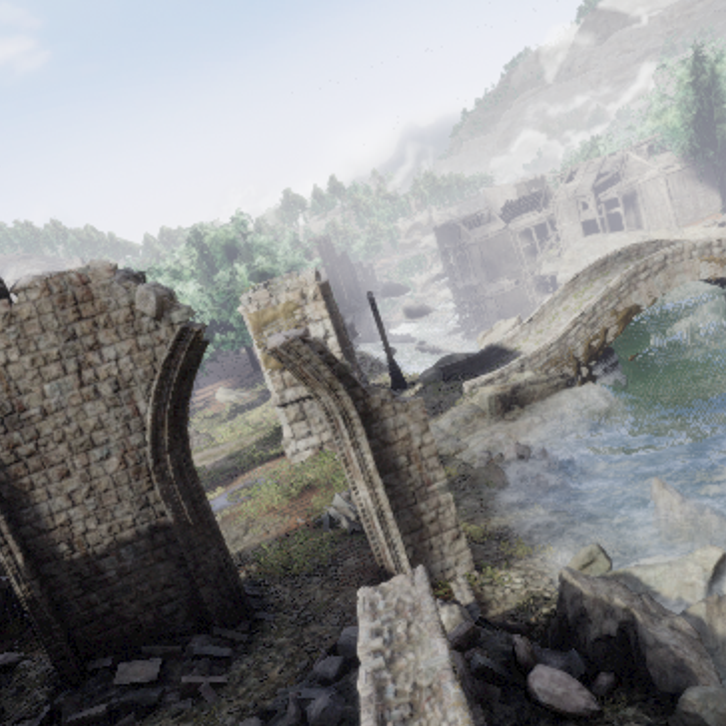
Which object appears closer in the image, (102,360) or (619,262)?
(102,360)

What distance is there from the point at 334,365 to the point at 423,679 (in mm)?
6325

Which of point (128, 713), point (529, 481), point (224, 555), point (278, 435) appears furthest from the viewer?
point (278, 435)

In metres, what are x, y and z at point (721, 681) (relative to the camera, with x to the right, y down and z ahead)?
(4.95, 4.39, 8.41)

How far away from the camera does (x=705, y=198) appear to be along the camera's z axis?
5430 cm

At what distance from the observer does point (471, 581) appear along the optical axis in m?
12.4

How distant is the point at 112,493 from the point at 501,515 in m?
8.93

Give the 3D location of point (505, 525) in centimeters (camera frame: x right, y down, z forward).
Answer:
(344, 387, 1498)

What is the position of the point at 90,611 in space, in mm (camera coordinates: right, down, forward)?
(-4662, 4310, 11665)

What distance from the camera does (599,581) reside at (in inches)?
413

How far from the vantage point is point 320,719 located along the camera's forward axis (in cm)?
869

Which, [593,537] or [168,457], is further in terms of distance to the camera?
[593,537]

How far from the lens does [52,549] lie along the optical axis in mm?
11404

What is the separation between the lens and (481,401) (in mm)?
23131

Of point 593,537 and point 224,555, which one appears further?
point 593,537

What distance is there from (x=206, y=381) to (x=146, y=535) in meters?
49.4

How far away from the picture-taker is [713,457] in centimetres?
1787

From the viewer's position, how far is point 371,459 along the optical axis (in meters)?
11.7

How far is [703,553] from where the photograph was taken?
35.8 ft

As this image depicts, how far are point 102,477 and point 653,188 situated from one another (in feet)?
189

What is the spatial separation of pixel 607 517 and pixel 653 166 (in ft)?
163

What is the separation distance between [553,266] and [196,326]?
63.0 meters

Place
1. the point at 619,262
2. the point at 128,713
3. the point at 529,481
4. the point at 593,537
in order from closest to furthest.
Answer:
the point at 128,713 → the point at 593,537 → the point at 529,481 → the point at 619,262
